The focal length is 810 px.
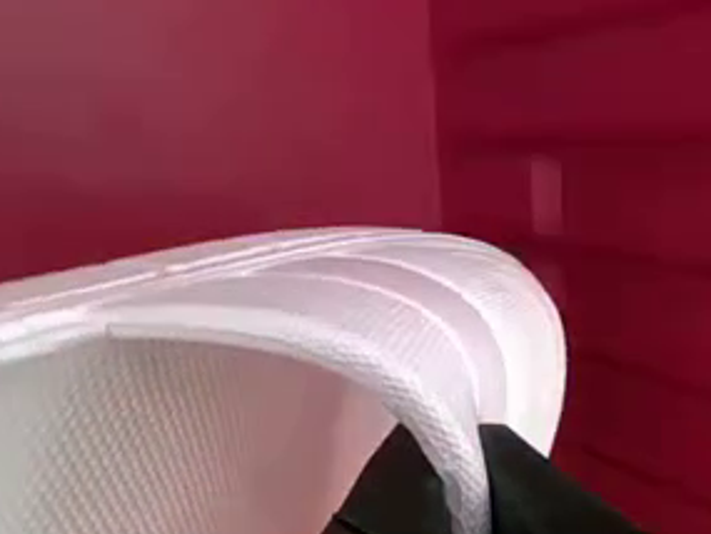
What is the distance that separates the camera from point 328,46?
10.95 inches

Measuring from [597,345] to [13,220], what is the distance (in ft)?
0.576

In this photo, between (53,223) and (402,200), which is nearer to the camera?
(53,223)

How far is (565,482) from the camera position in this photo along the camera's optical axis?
0.083 metres

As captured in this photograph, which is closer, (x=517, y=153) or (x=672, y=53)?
(x=672, y=53)

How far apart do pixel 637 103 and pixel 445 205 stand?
10.0 cm

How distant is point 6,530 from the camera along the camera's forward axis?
4.69 inches

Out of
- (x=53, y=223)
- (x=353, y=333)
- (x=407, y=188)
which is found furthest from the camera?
(x=407, y=188)

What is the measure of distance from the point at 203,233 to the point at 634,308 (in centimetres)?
13.7

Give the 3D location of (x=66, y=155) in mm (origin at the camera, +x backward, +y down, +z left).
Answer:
(-245, -33, 85)

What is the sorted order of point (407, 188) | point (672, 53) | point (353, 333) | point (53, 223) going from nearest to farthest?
point (353, 333) < point (672, 53) < point (53, 223) < point (407, 188)

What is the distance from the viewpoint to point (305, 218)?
0.928 feet

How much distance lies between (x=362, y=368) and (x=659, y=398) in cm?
15.4

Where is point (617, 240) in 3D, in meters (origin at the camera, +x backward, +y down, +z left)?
(-0.225, -0.007, -0.074)

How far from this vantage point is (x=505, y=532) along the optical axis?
0.267 ft

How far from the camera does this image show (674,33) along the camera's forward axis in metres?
0.201

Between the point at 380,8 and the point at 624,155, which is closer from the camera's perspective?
the point at 624,155

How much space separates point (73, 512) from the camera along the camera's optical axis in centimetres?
12.3

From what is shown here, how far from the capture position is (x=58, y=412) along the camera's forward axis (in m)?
0.116

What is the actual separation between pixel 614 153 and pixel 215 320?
0.520ft

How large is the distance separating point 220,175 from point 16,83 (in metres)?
0.065

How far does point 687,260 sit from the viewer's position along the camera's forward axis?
205 millimetres

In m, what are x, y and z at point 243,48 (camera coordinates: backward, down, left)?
(-0.265, -0.070, 0.036)
